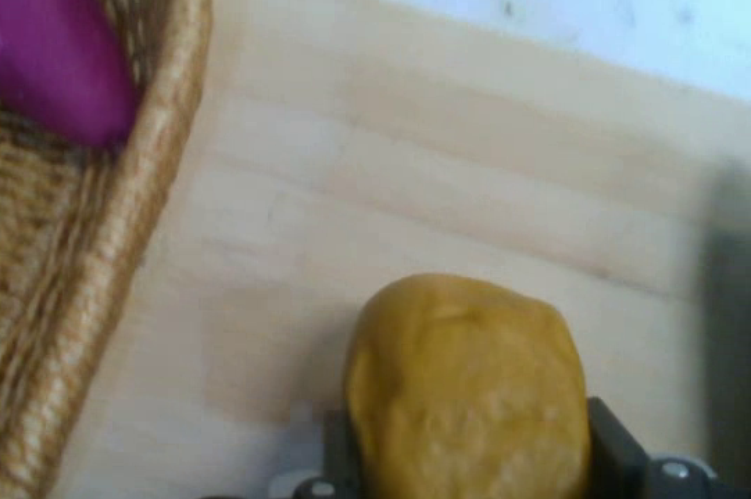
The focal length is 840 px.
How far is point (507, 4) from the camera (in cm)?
27.2
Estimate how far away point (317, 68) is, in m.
0.26
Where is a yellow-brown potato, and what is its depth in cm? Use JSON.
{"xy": [465, 380], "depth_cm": 16.1}
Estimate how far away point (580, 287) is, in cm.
24.5
